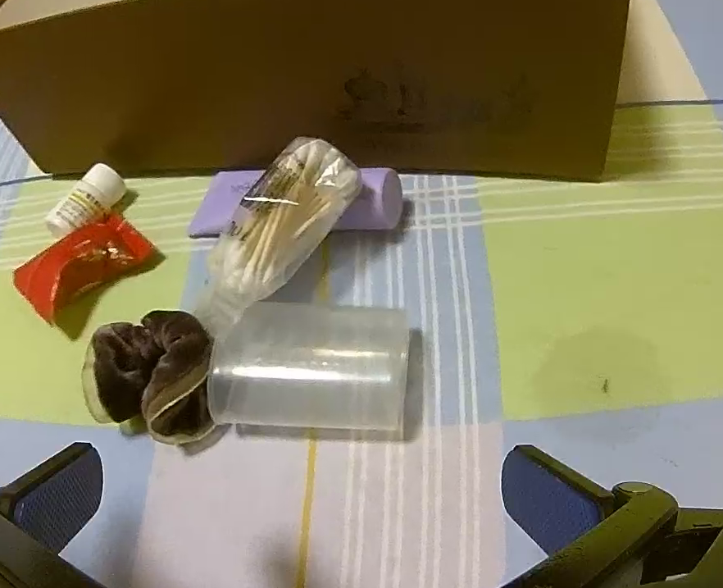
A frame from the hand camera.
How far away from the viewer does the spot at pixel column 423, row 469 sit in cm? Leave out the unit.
22.8
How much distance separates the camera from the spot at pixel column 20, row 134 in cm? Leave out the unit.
32.7
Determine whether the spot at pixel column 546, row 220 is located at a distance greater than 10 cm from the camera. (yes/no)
Yes
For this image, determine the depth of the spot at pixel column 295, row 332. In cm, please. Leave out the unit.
23.3
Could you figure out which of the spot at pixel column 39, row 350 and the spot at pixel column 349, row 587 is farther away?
spot at pixel column 39, row 350
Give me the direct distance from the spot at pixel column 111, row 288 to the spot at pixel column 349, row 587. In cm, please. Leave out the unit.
19.6
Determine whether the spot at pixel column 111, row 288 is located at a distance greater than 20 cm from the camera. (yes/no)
Yes
